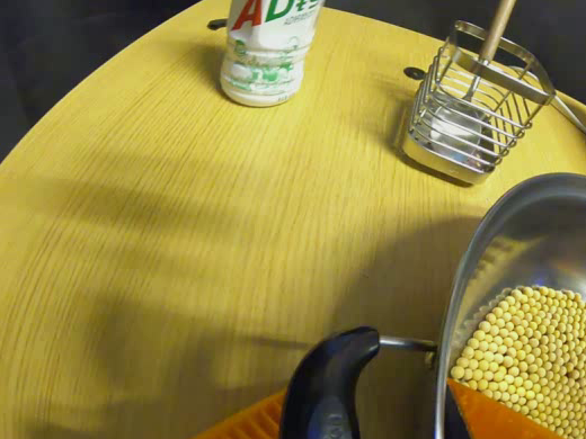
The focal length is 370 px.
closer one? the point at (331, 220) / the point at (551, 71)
The point at (331, 220)
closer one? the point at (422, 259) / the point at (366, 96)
The point at (422, 259)
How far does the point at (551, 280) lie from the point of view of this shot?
19.7 cm
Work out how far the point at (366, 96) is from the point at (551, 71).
48.7 cm
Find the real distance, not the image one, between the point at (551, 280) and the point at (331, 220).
16.0 cm
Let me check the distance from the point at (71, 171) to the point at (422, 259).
22.7 cm
